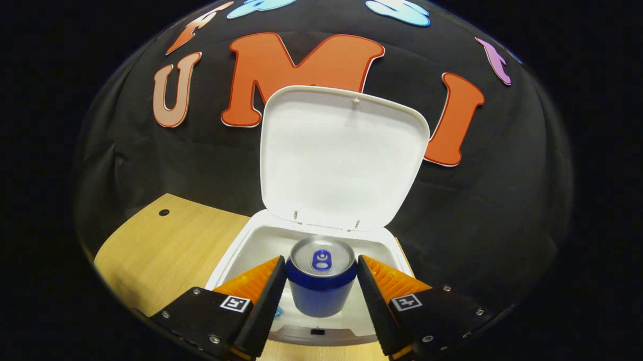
Along the camera's viewing axis, the open bin at <228, 259> is one hundred thirty-one millimetres out.
As for the pop can at <321, 283> and the spot at pixel <186, 176>, the farther away is the spot at pixel <186, 176>.
The spot at pixel <386, 240> sits one hundred ninety-one millimetres from the camera.
In the comparison between the spot at pixel <425, 123> and the spot at pixel <263, 269>, the closer to the camera is the spot at pixel <263, 269>.
The camera is separated from the spot at pixel <189, 261> by three hundred two millimetres.
